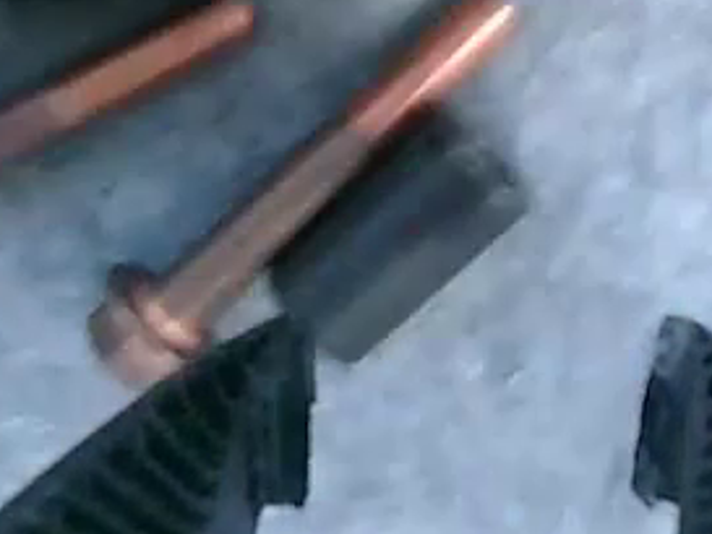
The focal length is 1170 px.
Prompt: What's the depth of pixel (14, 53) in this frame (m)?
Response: Approximately 0.17 m.

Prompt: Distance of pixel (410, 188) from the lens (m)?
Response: Approximately 0.16 m.

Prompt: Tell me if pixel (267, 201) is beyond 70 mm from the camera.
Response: Yes.

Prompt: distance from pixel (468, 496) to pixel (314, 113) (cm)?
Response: Approximately 6 cm.

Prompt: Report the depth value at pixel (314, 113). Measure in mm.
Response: Approximately 166 mm.

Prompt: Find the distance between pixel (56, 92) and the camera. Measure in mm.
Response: Approximately 163 mm.

